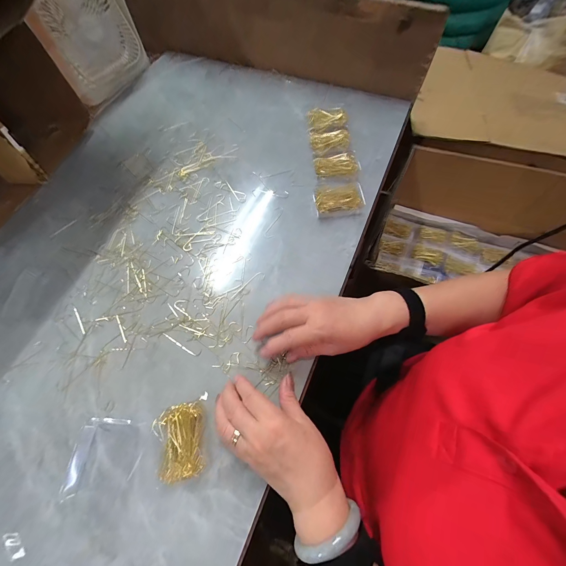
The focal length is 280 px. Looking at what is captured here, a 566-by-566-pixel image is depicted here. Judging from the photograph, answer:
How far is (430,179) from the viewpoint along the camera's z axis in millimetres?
673

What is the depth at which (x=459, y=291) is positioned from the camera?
0.345m

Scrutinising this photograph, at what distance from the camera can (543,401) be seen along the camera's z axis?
0.181m

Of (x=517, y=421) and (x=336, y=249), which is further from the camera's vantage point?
(x=336, y=249)

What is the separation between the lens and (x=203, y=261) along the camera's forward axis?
16.39 inches

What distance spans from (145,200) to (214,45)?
0.468 meters

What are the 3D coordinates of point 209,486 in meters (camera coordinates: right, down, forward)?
(-0.078, 0.217, 0.294)

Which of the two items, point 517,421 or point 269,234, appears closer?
point 517,421

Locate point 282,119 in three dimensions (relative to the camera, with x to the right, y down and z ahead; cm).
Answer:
(-0.2, -33.5, 56.5)

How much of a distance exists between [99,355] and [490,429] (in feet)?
1.371

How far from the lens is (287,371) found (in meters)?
0.343

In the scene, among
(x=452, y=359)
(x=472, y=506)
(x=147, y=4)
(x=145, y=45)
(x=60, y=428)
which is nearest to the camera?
(x=472, y=506)

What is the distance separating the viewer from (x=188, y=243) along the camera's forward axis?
43.1 centimetres

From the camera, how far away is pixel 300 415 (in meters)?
0.297

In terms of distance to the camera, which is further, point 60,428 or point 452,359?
point 60,428

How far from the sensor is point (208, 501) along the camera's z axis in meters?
0.289

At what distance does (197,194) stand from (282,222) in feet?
0.528

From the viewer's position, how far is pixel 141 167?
0.506 metres

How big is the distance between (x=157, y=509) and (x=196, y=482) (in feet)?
0.150

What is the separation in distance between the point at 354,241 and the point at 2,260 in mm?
555

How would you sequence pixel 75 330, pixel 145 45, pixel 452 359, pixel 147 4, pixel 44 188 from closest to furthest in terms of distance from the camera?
pixel 452 359 < pixel 75 330 < pixel 44 188 < pixel 147 4 < pixel 145 45

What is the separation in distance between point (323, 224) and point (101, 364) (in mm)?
364

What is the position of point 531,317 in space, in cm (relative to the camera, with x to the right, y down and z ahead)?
(21.2, 2.9, 23.5)
